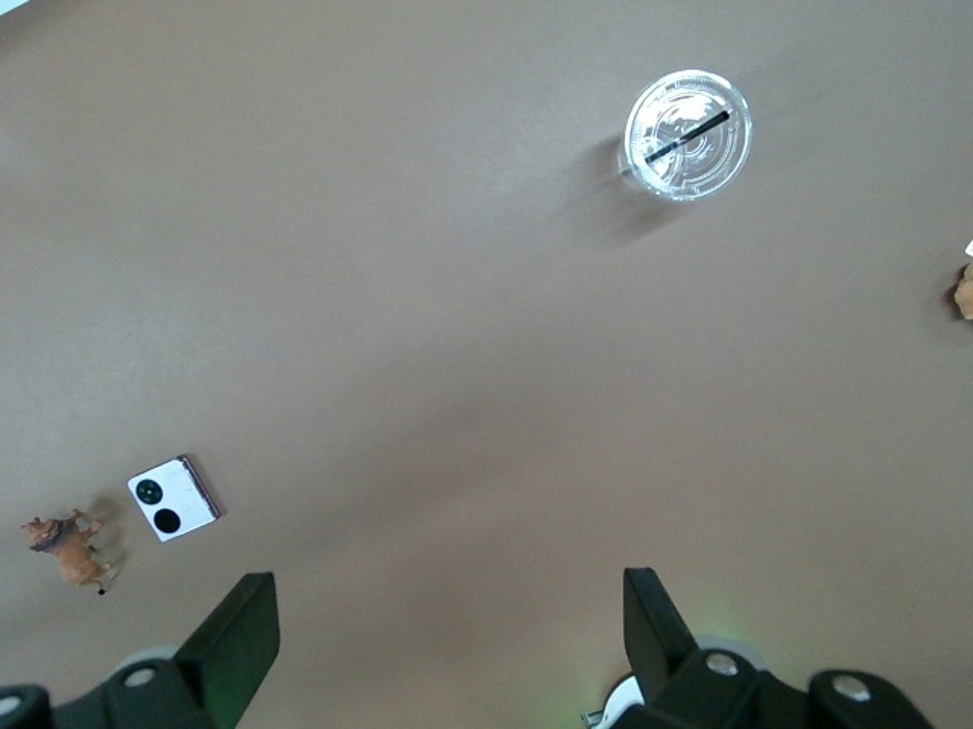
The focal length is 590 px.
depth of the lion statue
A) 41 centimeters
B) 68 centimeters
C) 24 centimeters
B) 68 centimeters
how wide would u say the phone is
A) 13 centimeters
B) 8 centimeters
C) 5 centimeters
B) 8 centimeters
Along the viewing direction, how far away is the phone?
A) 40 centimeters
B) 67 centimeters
B) 67 centimeters
